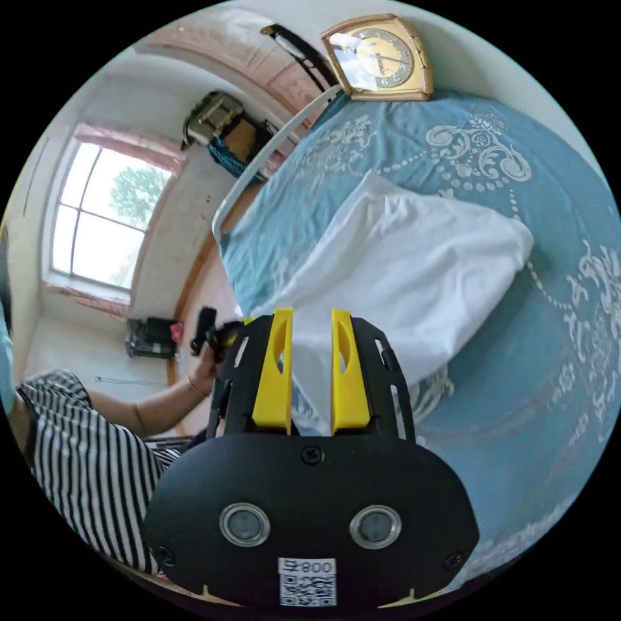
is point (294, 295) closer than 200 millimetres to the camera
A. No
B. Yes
A
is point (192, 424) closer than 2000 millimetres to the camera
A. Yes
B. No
B
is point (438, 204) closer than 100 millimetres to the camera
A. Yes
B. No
B
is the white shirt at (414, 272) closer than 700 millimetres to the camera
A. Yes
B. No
A
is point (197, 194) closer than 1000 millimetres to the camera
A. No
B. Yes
A
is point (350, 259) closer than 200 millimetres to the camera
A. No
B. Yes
A
